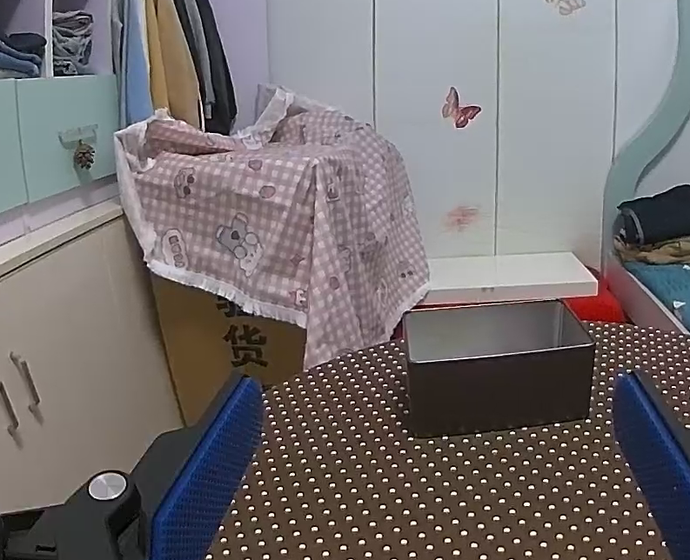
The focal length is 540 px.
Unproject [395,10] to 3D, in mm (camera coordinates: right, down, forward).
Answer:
(139, -869, 1580)

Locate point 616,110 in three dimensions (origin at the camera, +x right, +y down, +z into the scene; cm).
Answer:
(89.6, -56.8, 156.9)

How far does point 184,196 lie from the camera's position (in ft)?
3.579

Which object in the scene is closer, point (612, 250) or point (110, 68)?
point (110, 68)

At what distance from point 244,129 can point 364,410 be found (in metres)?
1.407

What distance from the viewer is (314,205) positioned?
40.33 inches

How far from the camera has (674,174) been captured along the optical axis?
5.233 feet

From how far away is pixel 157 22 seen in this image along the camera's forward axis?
1224 millimetres

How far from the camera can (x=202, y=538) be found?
0.094 m

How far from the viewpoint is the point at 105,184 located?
46.35 inches

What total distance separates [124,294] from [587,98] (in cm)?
150.1

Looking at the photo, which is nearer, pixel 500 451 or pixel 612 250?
pixel 500 451

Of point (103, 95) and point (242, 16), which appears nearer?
point (103, 95)

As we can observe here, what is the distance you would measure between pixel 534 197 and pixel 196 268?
1161mm

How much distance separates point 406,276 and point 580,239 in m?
0.684

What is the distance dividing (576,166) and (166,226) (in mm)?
1311

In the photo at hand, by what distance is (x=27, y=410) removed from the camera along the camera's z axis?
77.8cm

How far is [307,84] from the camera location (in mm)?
1707

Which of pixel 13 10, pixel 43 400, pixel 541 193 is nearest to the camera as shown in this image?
pixel 43 400

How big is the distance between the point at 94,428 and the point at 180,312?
0.352m

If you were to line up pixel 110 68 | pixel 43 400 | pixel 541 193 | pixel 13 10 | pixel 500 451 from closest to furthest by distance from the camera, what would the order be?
pixel 500 451, pixel 43 400, pixel 13 10, pixel 110 68, pixel 541 193

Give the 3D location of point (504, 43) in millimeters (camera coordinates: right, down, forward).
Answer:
(497, -767, 1562)

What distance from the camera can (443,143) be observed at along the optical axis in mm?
1712
